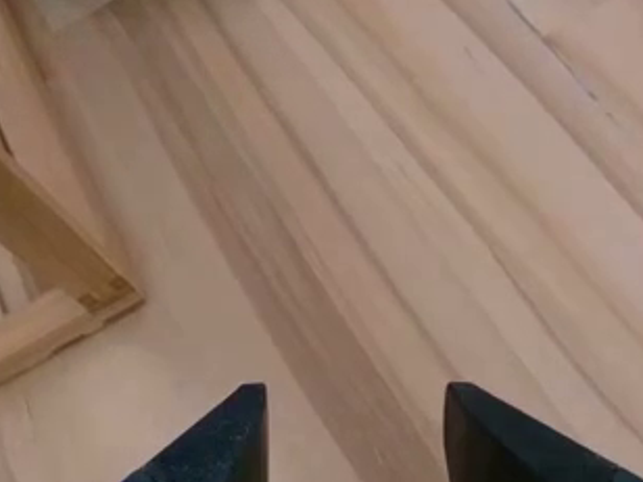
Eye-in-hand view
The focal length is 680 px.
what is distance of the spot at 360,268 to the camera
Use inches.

10.5

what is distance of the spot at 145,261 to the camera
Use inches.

11.0

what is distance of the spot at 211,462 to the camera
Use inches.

2.9

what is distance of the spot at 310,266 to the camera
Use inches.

10.6

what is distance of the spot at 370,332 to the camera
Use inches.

10.0

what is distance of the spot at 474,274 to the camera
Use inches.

10.2

